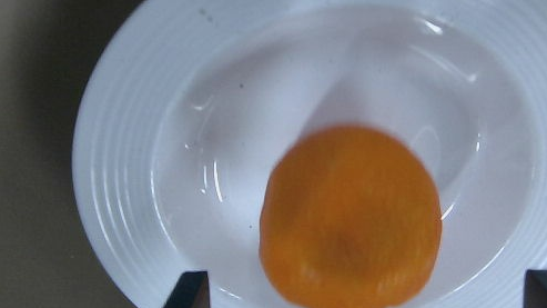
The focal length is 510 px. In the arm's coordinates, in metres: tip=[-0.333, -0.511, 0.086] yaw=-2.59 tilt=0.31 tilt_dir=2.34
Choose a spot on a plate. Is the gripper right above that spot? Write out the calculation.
Plate: pixel (401, 26)
Where the gripper would land: (344, 199)
Offset right in the image: about 0.025 m
Offset up in the image: about 0.063 m
Image right, in the arm's axes = (cos(yaw), sin(yaw)) = (cos(-2.59), sin(-2.59)) = (-0.852, -0.524)
Image up, in the arm's axes = (-sin(yaw), cos(yaw)) = (0.524, -0.852)
Move = offset right * image right + offset up * image up = 0.025 * (-0.852, -0.524) + 0.063 * (0.524, -0.852) = (0.012, -0.067) m
Target = tip + move = (-0.333, -0.511) + (0.012, -0.067) = (-0.321, -0.578) m
Length of the move = sqrt(0.012^2 + (-0.067)^2) = 0.068 m
Lined up (within 0.02 m)? 0.068 >= 0.02, so no
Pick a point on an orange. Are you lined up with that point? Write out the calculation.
Orange: pixel (352, 219)
Where the gripper would land: (344, 199)
Offset right in the image: about 0.002 m
Offset up in the image: about -0.006 m
Image right, in the arm's axes = (cos(yaw), sin(yaw)) = (cos(-2.59), sin(-2.59)) = (-0.852, -0.524)
Image up, in the arm's axes = (-sin(yaw), cos(yaw)) = (0.524, -0.852)
Move = offset right * image right + offset up * image up = 0.002 * (-0.852, -0.524) + (-0.006) * (0.524, -0.852) = (-0.005, 0.004) m
Target = tip + move = (-0.333, -0.511) + (-0.005, 0.004) = (-0.338, -0.507) m
Length of the move = sqrt((-0.005)^2 + 0.004^2) = 0.006 m
Lined up (within 0.02 m)? 0.006 < 0.02, so yes
